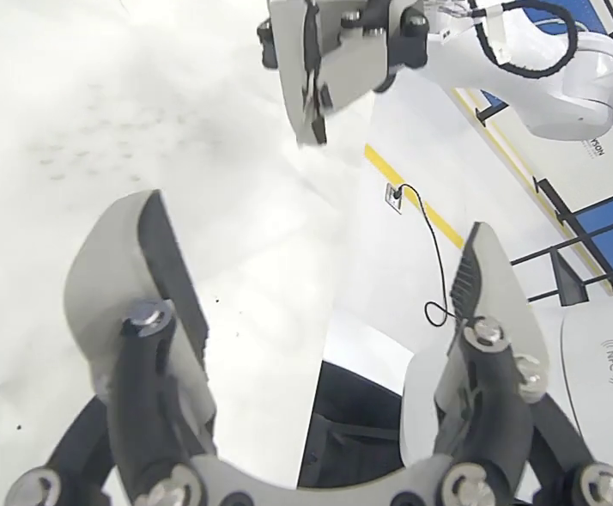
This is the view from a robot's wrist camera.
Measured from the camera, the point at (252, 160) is 15.1 inches away.
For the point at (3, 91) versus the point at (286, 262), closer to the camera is the point at (3, 91).
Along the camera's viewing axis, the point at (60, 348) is 9.2 inches out.
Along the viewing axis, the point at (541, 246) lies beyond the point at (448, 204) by 42.5 inches.
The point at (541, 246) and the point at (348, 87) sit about 156.8 inches from each other.
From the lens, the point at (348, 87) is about 6.8 inches away.
